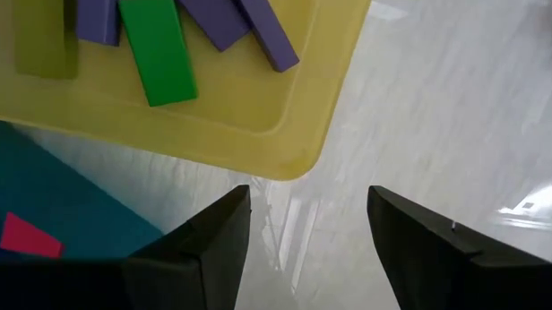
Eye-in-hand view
**Question:** If I'm looking through this camera, how far away is point (200,66) in cm? Leave out the unit.
**Answer:** 19.6

**Question:** Quick check: how far is point (504,113) from point (350,176) in cm? Leave out the unit.
**Answer:** 14.3

**Question:** i need the depth for point (224,110)
In cm, please. Leave out the unit.
**Answer:** 20.6

**Question:** distance camera point (372,36)
In cm, please. Leave out the unit.
**Answer:** 20.8

**Question:** Of the two, point (537,227) and point (411,287), which one is farther back?
**Answer:** point (537,227)

**Question:** What's the distance to point (504,113) from the camera position in cm? Leave out the unit.
**Answer:** 24.3

